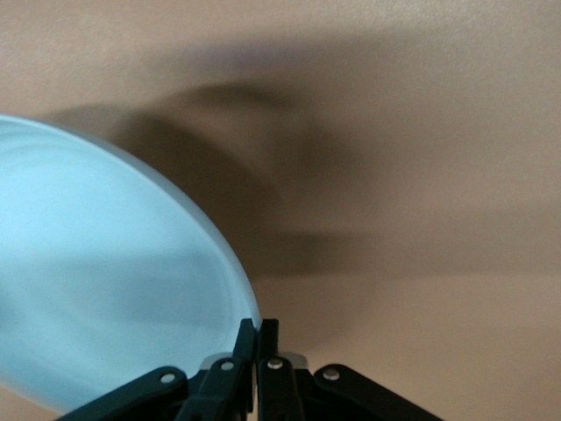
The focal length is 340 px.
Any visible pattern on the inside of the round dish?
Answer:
It has faint curved, concentric-looking rings.
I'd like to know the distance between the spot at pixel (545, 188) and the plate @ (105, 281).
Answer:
0.230 meters.
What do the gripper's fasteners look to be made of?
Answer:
They look like metal screws.
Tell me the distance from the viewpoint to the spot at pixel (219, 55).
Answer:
0.169 meters.
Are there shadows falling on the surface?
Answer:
Yes, there are dark, soft-edged shadows across it.
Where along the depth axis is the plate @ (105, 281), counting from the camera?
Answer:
0.176 meters.
